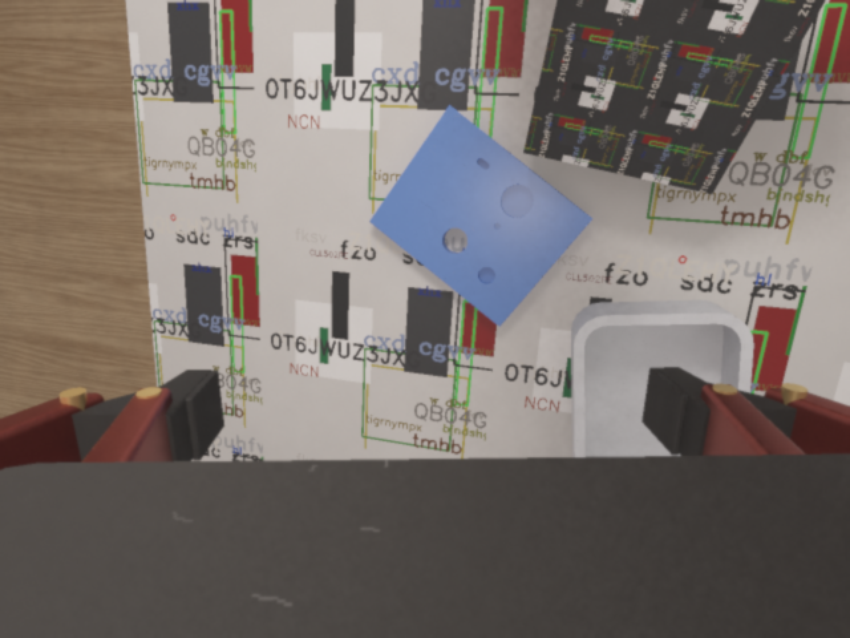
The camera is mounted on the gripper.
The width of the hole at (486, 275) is 0.015m.
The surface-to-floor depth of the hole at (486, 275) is 0.006m.
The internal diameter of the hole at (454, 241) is 0.022m.
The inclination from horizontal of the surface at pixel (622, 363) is 0 deg.
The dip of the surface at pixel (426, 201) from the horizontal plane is 0 deg.
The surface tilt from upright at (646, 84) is 55 deg.
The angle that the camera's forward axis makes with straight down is 19 deg.
